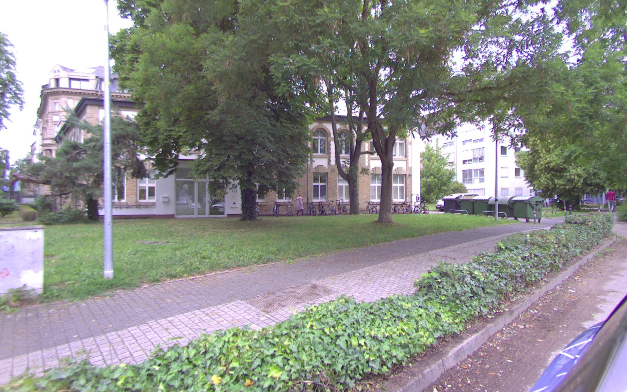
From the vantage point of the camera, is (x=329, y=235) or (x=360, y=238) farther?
(x=329, y=235)

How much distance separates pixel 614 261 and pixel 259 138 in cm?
988

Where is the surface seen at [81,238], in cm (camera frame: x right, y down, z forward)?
(-722, 141, 1028)

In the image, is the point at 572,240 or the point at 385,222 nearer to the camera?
the point at 572,240

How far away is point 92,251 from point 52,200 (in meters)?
12.3

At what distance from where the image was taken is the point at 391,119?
624 centimetres

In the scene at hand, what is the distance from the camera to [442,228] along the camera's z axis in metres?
12.2

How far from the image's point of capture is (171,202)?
21.2m

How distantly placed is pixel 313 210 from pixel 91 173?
13804 millimetres

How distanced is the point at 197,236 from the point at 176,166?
1232 centimetres

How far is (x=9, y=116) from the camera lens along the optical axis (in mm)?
25637

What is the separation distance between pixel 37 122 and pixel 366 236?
76336mm

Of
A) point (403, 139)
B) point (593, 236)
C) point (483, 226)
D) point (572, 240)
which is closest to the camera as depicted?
point (572, 240)

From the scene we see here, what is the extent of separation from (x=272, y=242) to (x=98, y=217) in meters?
16.8

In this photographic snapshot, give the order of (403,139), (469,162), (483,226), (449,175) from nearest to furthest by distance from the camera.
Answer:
(483,226) → (403,139) → (449,175) → (469,162)

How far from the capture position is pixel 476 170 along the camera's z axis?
51437 millimetres

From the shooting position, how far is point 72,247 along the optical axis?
8532 mm

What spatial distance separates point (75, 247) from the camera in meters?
8.58

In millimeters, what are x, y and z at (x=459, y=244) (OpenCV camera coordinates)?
(3989, 1334, 8619)

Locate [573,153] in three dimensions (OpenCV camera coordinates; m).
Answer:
(16.03, -2.27, 19.63)

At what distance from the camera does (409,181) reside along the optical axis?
91.3ft

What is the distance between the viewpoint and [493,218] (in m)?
16.7

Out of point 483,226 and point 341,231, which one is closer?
point 341,231
